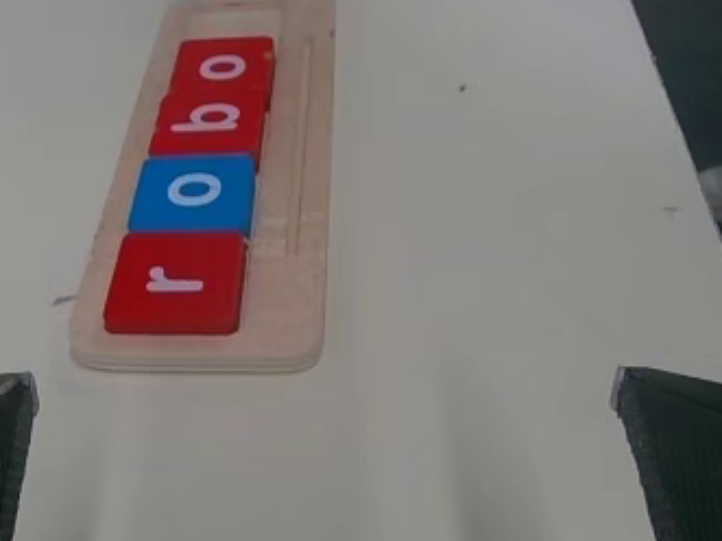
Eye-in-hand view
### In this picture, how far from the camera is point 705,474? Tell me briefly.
8.9cm or so.

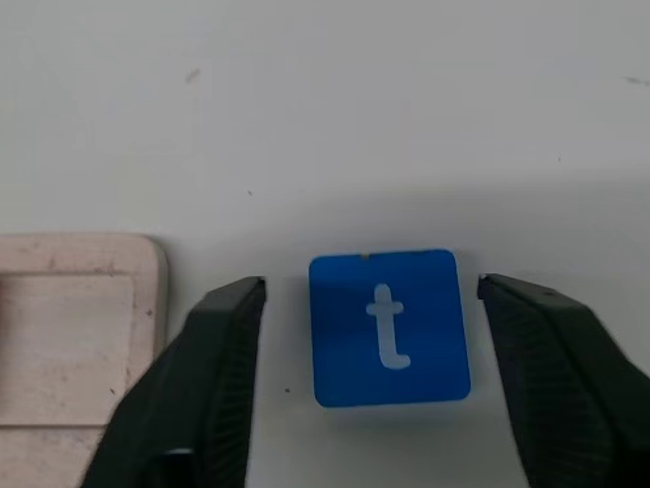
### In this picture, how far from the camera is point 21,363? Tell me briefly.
11.3cm or so.

